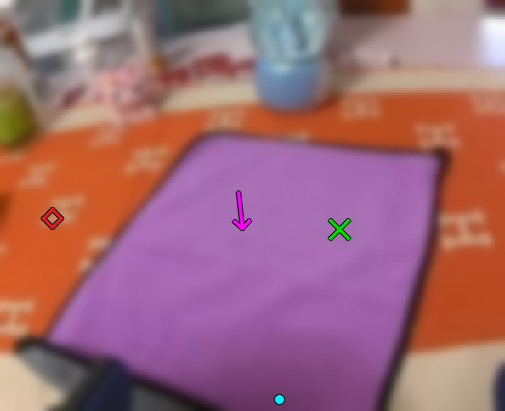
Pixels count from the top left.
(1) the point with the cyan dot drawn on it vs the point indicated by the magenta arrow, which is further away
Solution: the point indicated by the magenta arrow
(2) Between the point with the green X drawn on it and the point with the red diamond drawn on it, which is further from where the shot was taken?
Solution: the point with the red diamond drawn on it
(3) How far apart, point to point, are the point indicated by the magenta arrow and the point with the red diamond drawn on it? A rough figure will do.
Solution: 240 millimeters
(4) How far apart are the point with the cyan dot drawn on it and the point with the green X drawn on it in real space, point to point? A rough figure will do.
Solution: 164 millimeters
